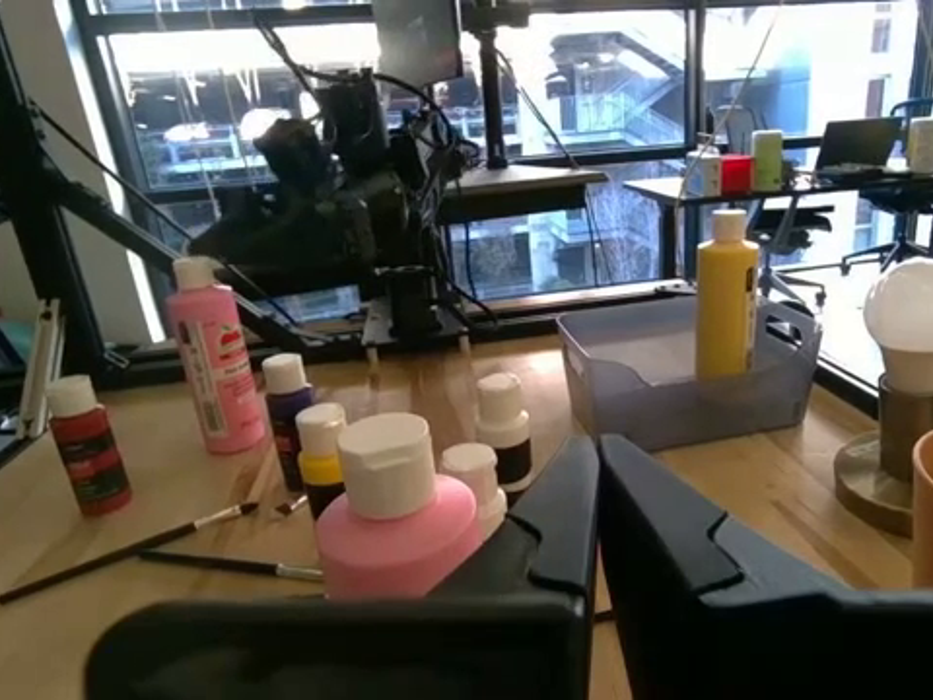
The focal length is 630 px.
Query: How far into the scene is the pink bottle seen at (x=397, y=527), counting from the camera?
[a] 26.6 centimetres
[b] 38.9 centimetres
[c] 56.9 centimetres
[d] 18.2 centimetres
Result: [d]
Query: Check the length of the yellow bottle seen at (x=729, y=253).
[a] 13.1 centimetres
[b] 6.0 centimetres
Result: [a]
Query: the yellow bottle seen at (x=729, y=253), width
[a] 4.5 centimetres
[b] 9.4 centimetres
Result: [a]
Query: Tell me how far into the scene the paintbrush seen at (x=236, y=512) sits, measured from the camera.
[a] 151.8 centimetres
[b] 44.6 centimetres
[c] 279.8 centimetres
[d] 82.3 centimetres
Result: [b]
